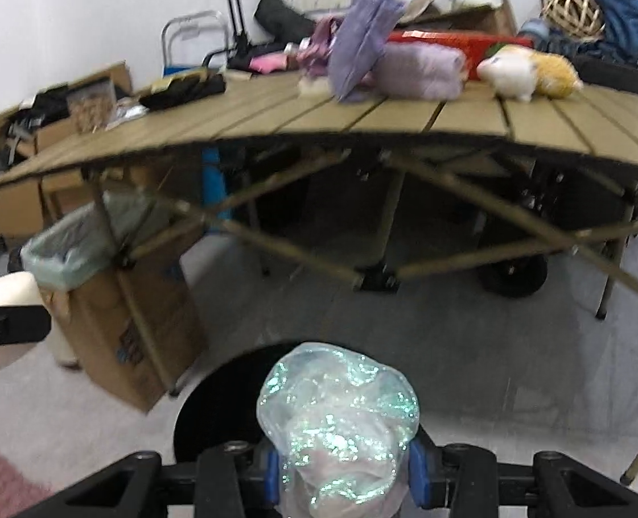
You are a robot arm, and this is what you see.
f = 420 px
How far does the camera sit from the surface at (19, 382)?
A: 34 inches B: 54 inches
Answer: A
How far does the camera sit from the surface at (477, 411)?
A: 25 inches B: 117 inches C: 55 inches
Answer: A
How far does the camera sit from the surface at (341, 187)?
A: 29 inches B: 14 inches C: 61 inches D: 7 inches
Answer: C
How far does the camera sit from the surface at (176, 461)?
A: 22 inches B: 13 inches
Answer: B
